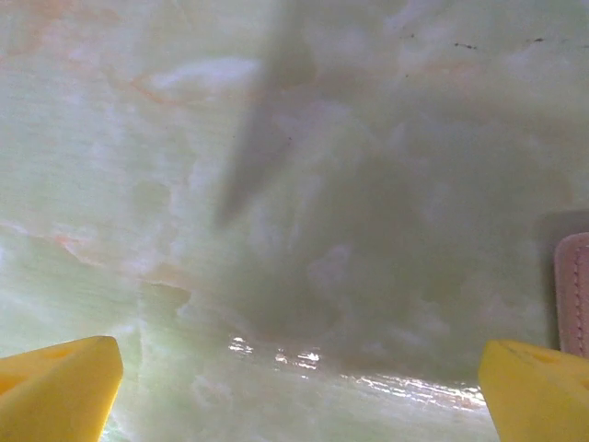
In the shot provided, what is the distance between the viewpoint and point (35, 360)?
7.4 centimetres

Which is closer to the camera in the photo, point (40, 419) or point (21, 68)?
point (40, 419)

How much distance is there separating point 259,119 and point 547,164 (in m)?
0.07

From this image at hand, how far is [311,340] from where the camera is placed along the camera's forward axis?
0.342 ft

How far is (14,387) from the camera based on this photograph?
64mm

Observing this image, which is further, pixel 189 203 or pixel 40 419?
pixel 189 203

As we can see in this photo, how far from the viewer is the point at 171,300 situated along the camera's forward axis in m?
0.11

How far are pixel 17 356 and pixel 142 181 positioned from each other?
0.05m

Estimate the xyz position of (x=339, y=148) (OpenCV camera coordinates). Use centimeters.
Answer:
(1.2, -1.9, 9.6)

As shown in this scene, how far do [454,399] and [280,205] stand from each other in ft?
0.24

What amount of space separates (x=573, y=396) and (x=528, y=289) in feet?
0.13

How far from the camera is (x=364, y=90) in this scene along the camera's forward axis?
0.306 ft

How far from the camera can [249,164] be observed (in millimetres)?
99

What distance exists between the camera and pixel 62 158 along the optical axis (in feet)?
0.34

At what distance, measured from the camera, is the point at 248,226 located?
10.1cm

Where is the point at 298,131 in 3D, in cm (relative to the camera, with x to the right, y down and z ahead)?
(0.1, -2.4, 9.6)

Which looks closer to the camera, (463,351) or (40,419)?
(40,419)

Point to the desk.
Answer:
[304, 230]
